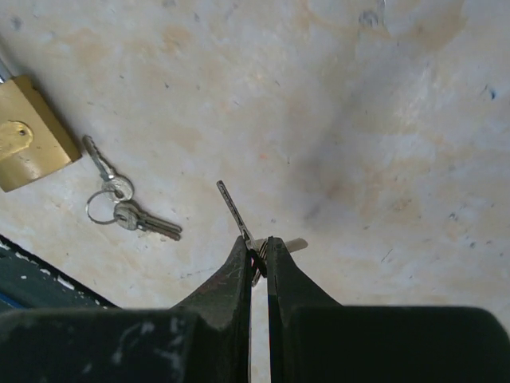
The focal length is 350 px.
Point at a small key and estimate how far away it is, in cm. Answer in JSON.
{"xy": [134, 219], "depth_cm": 21.6}
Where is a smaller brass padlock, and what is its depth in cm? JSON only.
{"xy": [14, 136], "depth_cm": 18.5}
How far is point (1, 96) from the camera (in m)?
0.176
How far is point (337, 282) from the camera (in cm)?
21.1
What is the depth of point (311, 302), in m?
0.076
